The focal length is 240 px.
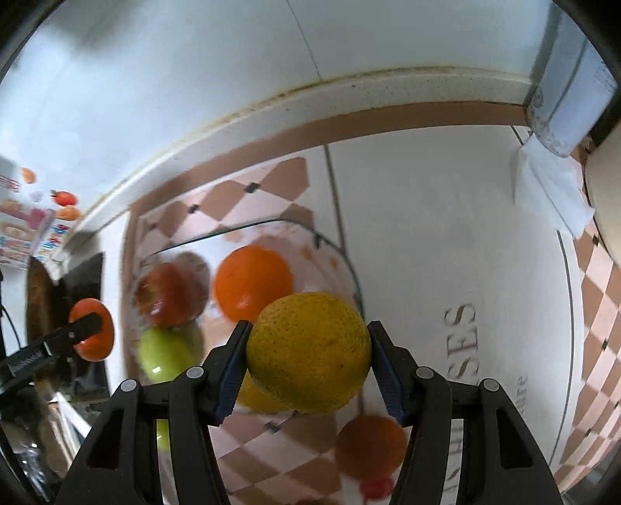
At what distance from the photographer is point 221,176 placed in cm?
25.9

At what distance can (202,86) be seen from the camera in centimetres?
16.8

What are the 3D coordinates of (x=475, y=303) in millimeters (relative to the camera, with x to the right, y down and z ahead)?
(135, 32, 160)

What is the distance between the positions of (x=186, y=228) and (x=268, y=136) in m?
0.146

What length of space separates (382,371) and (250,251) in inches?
4.70

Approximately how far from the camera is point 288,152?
0.236m

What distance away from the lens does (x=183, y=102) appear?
180 mm

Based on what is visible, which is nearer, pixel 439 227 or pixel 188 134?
pixel 439 227

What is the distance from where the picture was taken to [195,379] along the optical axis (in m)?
0.068

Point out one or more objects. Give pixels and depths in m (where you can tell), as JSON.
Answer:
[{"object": "yellow-green citrus fruit", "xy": [308, 351], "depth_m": 0.088}, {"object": "white napkin", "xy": [550, 194]}]

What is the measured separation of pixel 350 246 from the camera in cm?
20.0

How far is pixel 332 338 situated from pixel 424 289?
0.119 meters

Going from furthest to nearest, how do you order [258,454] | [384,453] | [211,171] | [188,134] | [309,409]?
1. [211,171]
2. [188,134]
3. [258,454]
4. [384,453]
5. [309,409]

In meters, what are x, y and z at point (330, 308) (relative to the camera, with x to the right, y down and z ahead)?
(0.009, 0.019, 0.101)

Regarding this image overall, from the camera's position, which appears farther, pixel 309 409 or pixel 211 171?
pixel 211 171

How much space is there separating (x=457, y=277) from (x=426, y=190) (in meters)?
0.080

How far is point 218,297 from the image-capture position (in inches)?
6.52

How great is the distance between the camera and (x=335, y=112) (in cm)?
22.1
